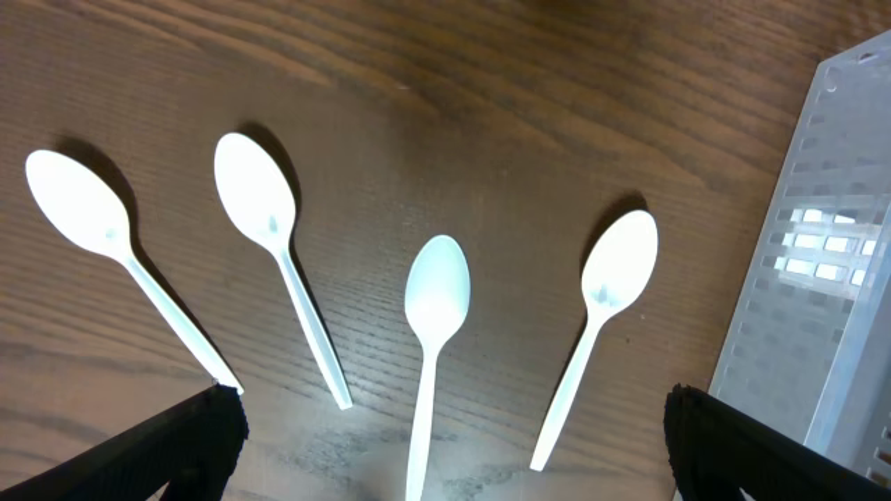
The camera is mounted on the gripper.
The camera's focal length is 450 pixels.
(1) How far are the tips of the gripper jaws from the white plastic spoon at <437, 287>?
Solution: 166 mm
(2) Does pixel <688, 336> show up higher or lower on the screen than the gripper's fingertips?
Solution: higher
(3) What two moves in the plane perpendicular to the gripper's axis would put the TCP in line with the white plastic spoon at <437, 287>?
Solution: left 6 mm, down 61 mm
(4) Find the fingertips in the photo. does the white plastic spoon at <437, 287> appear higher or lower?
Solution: higher
